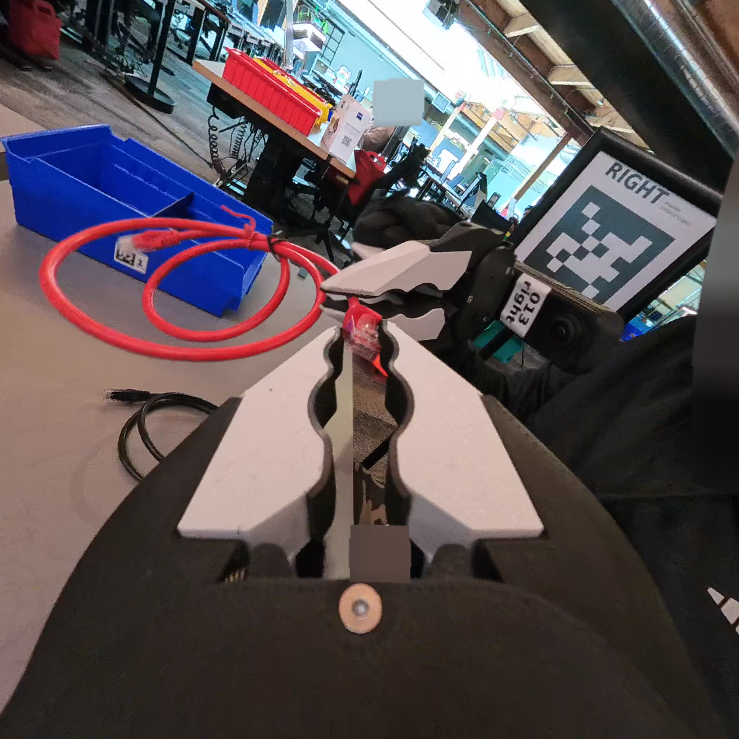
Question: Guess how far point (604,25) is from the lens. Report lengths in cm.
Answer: Approximately 325.5 centimeters.

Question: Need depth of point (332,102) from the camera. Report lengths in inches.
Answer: About 135.5 inches.

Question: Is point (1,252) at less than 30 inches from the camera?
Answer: Yes.

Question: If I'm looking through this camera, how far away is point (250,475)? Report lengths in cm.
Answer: That's 7.3 centimeters.

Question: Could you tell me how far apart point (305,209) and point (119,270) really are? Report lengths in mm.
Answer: That's roughly 3030 millimeters.

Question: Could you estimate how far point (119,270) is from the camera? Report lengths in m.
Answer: The camera is 0.479 meters from point (119,270).

